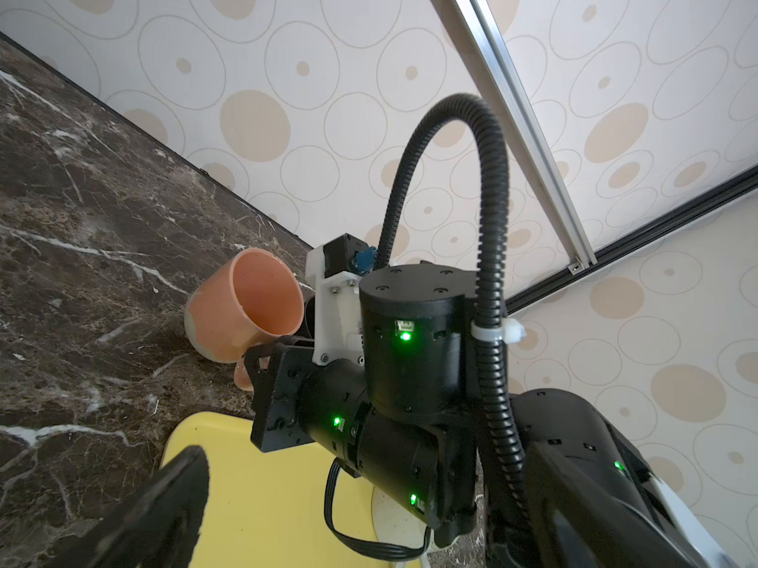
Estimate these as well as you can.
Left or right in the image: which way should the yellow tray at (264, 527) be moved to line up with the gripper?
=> right
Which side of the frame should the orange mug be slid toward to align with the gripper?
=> right
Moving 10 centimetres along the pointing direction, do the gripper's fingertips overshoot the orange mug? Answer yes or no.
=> No.
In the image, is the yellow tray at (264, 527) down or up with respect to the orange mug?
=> down
